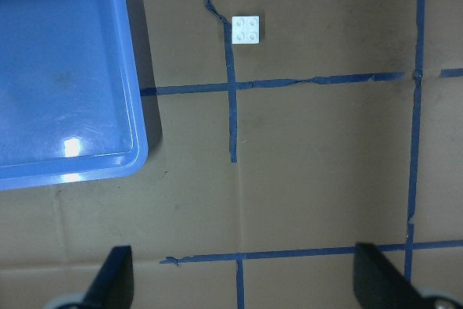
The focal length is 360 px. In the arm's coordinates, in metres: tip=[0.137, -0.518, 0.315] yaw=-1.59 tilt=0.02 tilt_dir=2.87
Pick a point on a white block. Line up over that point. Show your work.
White block: pixel (245, 25)
Where the gripper would land: (225, 134)
Offset right in the picture ≈ 0.025 m
Offset up in the picture ≈ 0.136 m
Picture right, in the arm's axes = (cos(yaw), sin(yaw)) = (cos(-1.59), sin(-1.59)) = (-0.019, -1.000)
Picture up, in the arm's axes = (-sin(yaw), cos(yaw)) = (1.000, -0.019)
Move = offset right · picture right + offset up · picture up = 0.025 · (-0.019, -1.000) + 0.136 · (1.000, -0.019) = (0.136, -0.028) m
Goal = tip + move = (0.137, -0.518) + (0.136, -0.028) = (0.273, -0.546) m
Distance to move = √(0.136² + (-0.028)²) = 0.139 m
Lined up before the move (within 0.02 m)? 0.139 ≥ 0.02, so no
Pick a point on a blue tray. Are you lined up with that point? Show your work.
Blue tray: pixel (53, 116)
Where the gripper would land: (225, 134)
Offset right in the picture ≈ -0.223 m
Offset up in the picture ≈ 0.028 m
Picture right, in the arm's axes = (cos(yaw), sin(yaw)) = (cos(-1.59), sin(-1.59)) = (-0.019, -1.000)
Picture up, in the arm's axes = (-sin(yaw), cos(yaw)) = (1.000, -0.019)
Move = offset right · picture right + offset up · picture up = -0.223 · (-0.019, -1.000) + 0.028 · (1.000, -0.019) = (0.032, 0.222) m
Goal = tip + move = (0.137, -0.518) + (0.032, 0.222) = (0.169, -0.296) m
Distance to move = √(0.032² + 0.222²) = 0.224 m
Lined up (within 0.02 m)? 0.224 ≥ 0.02, so no
